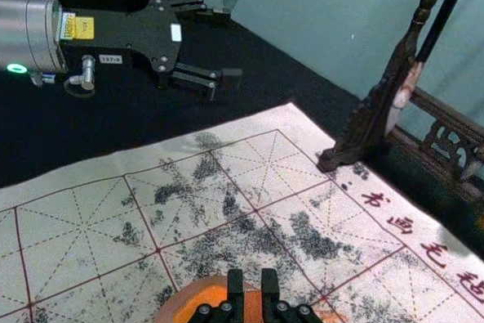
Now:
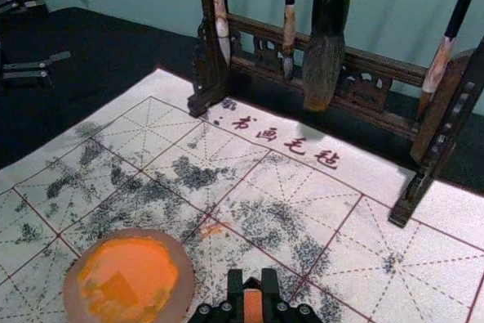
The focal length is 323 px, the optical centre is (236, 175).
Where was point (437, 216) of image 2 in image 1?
out of view
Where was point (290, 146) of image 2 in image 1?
[428, 251]
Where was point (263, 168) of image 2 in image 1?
[393, 265]
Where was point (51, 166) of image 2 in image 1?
[164, 167]
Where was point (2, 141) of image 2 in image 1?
[124, 121]
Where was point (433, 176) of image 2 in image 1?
out of view
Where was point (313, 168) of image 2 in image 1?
[454, 290]
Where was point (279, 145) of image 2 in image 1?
[415, 244]
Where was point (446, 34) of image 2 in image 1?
out of view
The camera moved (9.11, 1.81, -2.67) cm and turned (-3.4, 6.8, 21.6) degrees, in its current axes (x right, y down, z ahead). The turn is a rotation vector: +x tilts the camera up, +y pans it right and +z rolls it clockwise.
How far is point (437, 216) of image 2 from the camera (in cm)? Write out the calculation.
Match in image 1: out of view, so can't triangulate
Estimated depth ≈ 26.2 cm
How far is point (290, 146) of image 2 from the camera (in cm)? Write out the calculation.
Match in image 1: (428, 251)
Lens distortion: small
Corrected for the turn = (428, 251) rotated by (3.4, -6.8, -21.6) degrees = (389, 164)
Parallax in x = 389 - 290 = 99 px
Pixels from centre = 389 - 236 = 153 px
Depth = (focal length * move right - pixels from centre * move ahead) / parallax = (323 * 9.11 - 153 * (-2.67)) / 99 = (2942.53 - (-408.51)) / 99 = 3351.04 / 99 = 33.8 cm
